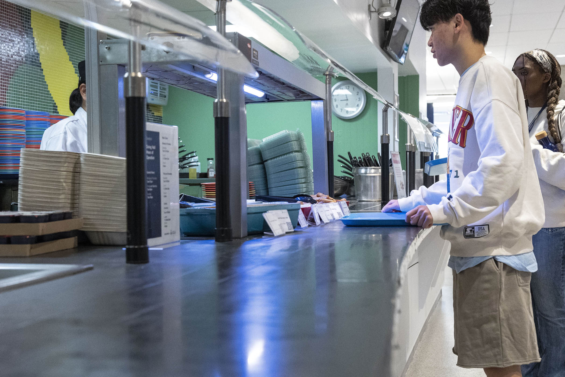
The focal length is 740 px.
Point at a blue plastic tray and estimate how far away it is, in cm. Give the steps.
Location: (375, 219)
Opposite edges: (341, 220), (412, 225)
Span in the image = sqrt((412 - 341)^2 + (225 - 220)^2) = 71 px
True span ≈ 25.1 cm
Distance = focal length * true span / span in the image = 740 * 25.1 / 71 = 261.6 cm
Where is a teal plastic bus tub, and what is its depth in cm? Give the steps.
Location: (253, 219)
Opposite edges: (180, 223), (297, 212)
Span in the image = sqrt((297 - 180)^2 + (223 - 212)^2) = 118 px
True span ≈ 38.0 cm
Distance = focal length * true span / span in the image = 740 * 38.0 / 118 = 238.3 cm
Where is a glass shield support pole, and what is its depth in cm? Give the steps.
Location: (136, 157)
Opposite edges: (132, 41), (137, 263)
Span in the image = sqrt((137 - 132)^2 + (263 - 41)^2) = 222 px
True span ≈ 54.2 cm
Distance = focal length * true span / span in the image = 740 * 54.2 / 222 = 180.7 cm
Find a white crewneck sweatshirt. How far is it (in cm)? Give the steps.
Location: (486, 169)
Opposite edges: (483, 256), (491, 58)
Span in the image = sqrt((491 - 483)^2 + (256 - 58)^2) = 198 px
True span ≈ 58.4 cm
Distance = focal length * true span / span in the image = 740 * 58.4 / 198 = 218.3 cm
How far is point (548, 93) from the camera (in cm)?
289.2
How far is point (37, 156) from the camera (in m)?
2.081
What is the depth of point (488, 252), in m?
2.199
